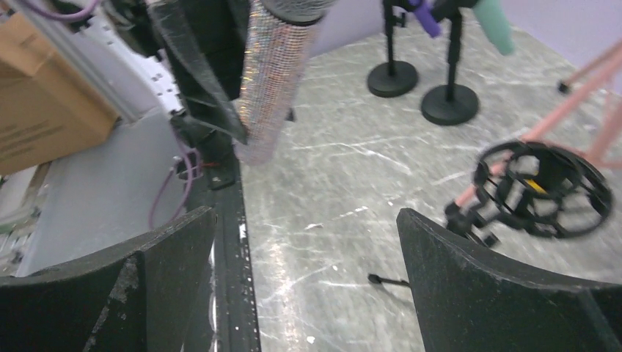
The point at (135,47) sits 36.6 cm from the camera.
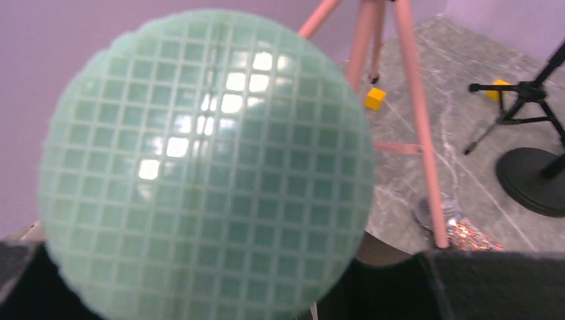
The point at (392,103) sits 52.8 cm from the camera.
